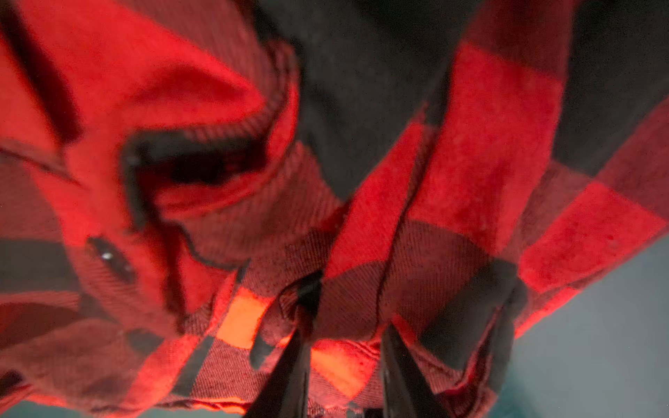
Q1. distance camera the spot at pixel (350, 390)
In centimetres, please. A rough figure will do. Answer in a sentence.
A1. The spot at pixel (350, 390) appears at a camera distance of 12 centimetres.

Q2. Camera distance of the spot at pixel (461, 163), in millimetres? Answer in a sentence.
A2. From the lens, the spot at pixel (461, 163) is about 65 millimetres away.

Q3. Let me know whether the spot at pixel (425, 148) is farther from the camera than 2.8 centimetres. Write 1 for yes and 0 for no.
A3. 1

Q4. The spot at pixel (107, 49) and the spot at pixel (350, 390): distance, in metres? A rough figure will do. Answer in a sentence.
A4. The spot at pixel (350, 390) lies at a distance from the spot at pixel (107, 49) of about 0.14 metres.

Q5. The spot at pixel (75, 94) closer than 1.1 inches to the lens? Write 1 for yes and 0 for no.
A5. 0

